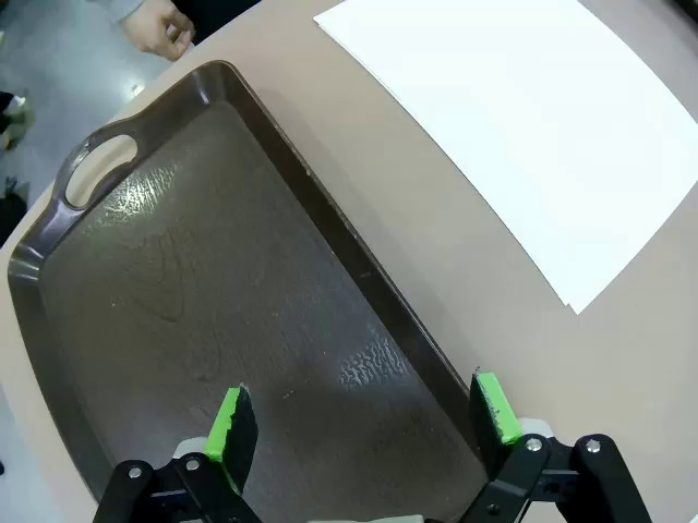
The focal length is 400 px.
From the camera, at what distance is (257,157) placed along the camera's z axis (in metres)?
0.271

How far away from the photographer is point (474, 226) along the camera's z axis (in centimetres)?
24.4

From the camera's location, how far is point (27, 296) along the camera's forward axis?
0.281 meters

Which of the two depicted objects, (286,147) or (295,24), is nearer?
(286,147)

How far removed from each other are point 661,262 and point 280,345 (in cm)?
27.6

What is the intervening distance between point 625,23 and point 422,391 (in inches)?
14.69

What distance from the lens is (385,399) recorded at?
233mm

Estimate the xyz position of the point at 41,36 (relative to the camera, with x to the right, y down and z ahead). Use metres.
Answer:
(-2.031, -1.540, 1.734)

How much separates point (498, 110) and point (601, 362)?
0.189m

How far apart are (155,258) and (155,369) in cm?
8.2

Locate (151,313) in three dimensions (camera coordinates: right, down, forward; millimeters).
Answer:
(-142, 35, 266)

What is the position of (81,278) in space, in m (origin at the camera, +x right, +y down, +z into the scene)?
(-0.223, 0.011, 0.282)

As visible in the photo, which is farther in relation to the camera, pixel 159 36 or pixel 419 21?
pixel 159 36

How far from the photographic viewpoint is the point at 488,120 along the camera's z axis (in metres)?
0.254

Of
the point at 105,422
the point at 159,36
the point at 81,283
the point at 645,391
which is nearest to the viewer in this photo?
the point at 645,391

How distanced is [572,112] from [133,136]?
0.346 m

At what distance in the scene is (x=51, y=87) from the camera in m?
1.583

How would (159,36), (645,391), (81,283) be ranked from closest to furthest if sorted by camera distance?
(645,391), (81,283), (159,36)

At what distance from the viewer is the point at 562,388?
0.720 ft

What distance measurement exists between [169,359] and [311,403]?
0.353 ft

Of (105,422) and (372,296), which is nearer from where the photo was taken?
(372,296)

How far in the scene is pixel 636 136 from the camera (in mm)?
234

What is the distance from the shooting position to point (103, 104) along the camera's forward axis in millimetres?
1460
